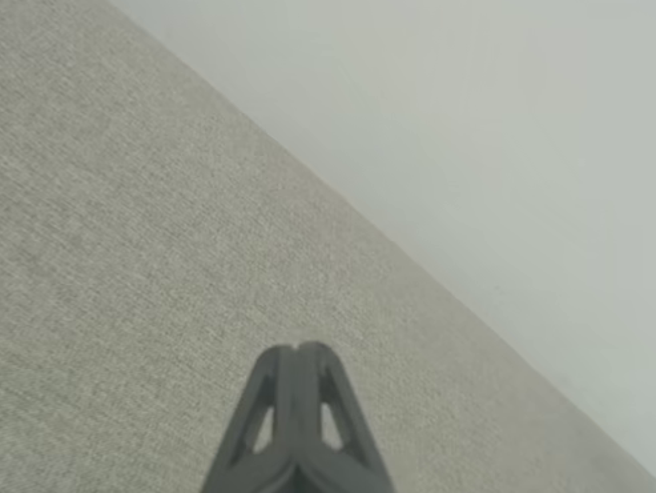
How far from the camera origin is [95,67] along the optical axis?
0.325 metres

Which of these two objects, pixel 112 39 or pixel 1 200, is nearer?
pixel 1 200

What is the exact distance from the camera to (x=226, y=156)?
0.359 metres

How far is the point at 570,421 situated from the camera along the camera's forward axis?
0.473 meters

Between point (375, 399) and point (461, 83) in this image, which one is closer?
point (375, 399)

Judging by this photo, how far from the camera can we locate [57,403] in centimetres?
18.9

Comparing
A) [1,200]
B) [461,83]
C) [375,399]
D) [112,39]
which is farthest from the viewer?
[461,83]

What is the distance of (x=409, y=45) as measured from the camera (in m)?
0.568

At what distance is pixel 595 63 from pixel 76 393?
0.513 m

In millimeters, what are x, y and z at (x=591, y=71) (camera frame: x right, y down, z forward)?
(222, -148, 565)

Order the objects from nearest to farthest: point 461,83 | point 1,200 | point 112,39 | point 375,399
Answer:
point 1,200, point 375,399, point 112,39, point 461,83

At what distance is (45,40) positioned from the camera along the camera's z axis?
0.308 m

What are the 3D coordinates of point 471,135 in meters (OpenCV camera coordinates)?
(0.130, -0.101, 0.605)

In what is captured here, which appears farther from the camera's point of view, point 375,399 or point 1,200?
point 375,399

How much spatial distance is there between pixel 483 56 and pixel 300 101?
16.3cm

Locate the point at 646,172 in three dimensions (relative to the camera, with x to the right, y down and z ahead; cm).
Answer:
(29.3, -6.9, 60.9)

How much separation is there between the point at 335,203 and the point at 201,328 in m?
0.191

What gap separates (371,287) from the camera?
0.378 metres

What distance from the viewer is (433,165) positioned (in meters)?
0.625

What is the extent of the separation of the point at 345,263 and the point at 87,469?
21.4 centimetres

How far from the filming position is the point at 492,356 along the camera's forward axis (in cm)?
44.7

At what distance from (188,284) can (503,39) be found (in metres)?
0.402

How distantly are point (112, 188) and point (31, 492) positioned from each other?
13.5cm
